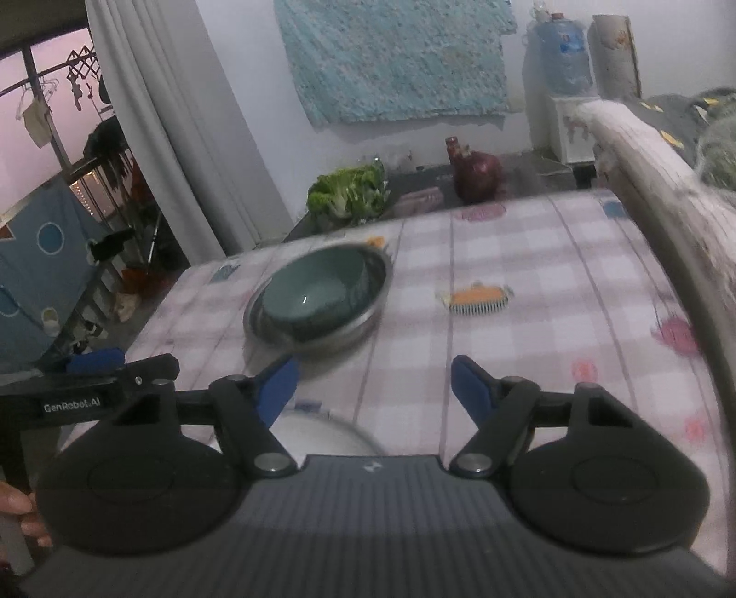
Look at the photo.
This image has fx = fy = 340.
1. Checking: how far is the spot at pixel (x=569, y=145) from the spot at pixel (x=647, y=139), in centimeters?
Roughly 140.7 cm.
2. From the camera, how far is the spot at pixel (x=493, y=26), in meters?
Roughly 1.399 m.
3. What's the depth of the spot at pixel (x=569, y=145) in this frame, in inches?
Roughly 59.3 in.
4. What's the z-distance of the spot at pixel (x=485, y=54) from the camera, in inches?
Roughly 59.8 in.
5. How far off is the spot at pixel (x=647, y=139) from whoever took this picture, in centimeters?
Roughly 35.6 cm.
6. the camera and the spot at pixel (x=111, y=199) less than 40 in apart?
No.
